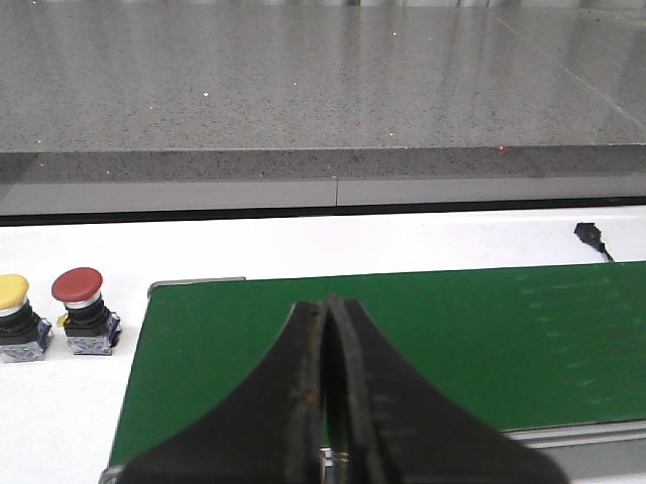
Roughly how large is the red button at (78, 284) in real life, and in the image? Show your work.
True span ≈ 3.8 cm
Opposite edges: (52, 284), (101, 284)
Span in the image = 101 - 52 = 49 px
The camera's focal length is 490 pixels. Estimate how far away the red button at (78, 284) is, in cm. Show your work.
Depth = focal length × true span / span in the image = 490 × 3.8 / 49 = 38.0 cm
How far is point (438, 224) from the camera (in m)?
0.601
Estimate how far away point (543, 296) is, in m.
0.411
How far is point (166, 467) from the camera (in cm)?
4.8
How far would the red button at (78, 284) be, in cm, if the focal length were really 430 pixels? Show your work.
Depth = focal length × true span / span in the image = 430 × 3.8 / 49 = 33.3 cm
